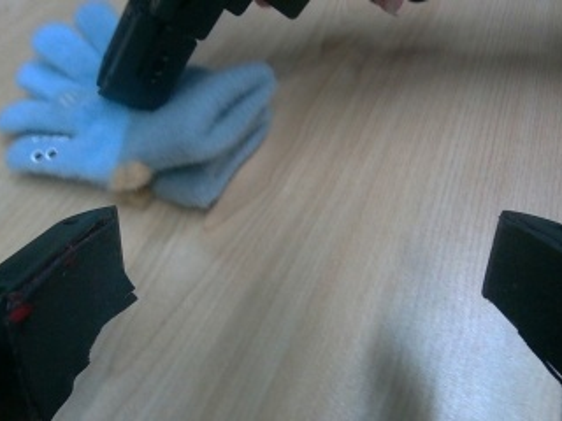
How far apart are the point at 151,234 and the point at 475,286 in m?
0.121

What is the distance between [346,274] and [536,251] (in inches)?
2.70

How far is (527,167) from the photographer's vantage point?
0.541 ft

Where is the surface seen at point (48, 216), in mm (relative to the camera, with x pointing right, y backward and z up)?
(-97, -155, -3)

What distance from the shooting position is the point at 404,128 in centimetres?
17.9

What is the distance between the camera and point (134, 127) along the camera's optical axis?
0.155 meters

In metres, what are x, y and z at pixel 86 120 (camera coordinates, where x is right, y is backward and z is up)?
(-0.085, -0.163, 0.040)

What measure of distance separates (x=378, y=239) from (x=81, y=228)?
0.105 metres

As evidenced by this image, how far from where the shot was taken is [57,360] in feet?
0.218

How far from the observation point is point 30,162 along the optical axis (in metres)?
0.159

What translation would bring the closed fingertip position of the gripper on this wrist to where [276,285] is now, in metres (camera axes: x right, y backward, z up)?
(-0.008, -0.023, -0.019)

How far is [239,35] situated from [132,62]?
10.2 cm

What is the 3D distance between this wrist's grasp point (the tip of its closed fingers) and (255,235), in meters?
0.038

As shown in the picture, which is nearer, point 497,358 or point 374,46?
point 497,358

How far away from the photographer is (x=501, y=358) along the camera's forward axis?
0.398 ft

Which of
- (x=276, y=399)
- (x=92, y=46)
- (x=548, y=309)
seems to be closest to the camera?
(x=548, y=309)

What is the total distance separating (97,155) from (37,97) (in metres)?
0.058

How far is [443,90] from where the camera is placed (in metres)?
0.194

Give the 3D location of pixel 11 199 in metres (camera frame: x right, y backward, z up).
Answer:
(-0.117, -0.160, 0.005)

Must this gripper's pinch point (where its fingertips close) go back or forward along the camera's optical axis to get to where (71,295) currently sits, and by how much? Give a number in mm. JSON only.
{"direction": "back", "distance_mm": 44}

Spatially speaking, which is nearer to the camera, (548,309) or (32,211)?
(548,309)

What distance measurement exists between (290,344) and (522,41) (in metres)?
0.213

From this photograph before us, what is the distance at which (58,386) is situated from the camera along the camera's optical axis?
67 mm

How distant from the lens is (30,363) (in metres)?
0.059

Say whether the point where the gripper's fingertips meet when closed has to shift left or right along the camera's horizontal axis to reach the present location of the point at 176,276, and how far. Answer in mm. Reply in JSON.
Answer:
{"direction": "left", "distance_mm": 44}

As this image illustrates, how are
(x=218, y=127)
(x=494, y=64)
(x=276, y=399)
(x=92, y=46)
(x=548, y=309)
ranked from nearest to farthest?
(x=548, y=309), (x=276, y=399), (x=218, y=127), (x=92, y=46), (x=494, y=64)

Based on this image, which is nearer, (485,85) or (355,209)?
(355,209)
